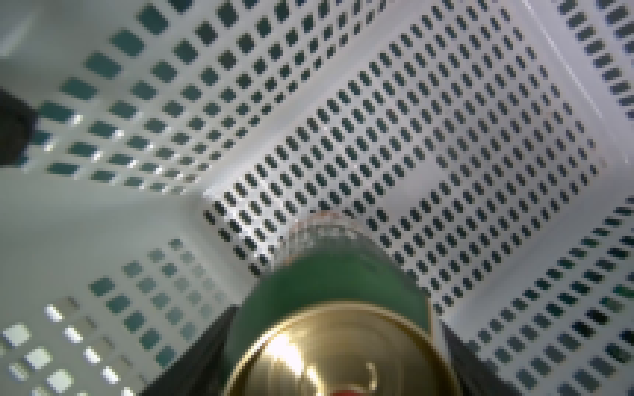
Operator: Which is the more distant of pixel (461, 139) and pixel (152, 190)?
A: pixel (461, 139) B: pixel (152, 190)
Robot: A: pixel (461, 139)
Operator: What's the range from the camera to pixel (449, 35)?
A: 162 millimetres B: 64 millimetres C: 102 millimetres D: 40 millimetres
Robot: A: 162 millimetres
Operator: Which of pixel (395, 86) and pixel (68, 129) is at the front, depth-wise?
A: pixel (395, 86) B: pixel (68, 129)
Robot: B: pixel (68, 129)
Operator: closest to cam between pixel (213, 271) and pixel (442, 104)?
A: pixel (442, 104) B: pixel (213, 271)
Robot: B: pixel (213, 271)
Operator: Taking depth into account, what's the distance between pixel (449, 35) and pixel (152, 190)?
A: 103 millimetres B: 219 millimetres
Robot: B: 219 millimetres
